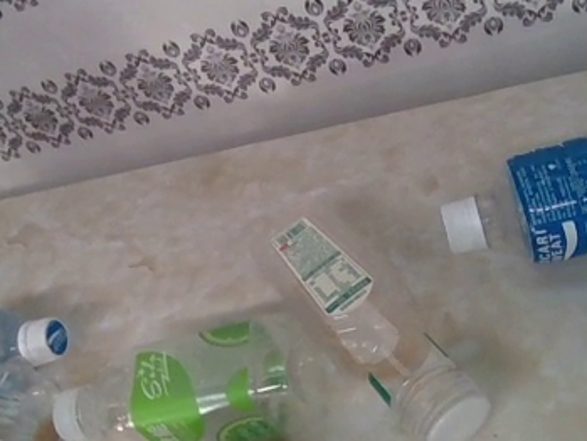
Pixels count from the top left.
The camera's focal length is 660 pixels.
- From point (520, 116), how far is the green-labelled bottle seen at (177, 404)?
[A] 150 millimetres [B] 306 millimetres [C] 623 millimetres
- B
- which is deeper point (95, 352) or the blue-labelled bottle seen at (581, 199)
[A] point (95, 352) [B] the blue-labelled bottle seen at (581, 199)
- A
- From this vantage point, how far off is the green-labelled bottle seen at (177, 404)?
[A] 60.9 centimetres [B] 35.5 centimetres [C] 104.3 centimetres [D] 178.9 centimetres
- B
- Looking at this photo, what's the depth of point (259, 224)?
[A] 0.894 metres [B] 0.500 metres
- B
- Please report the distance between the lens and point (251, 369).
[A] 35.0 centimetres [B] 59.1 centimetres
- A
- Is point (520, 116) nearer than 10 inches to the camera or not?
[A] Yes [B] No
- B
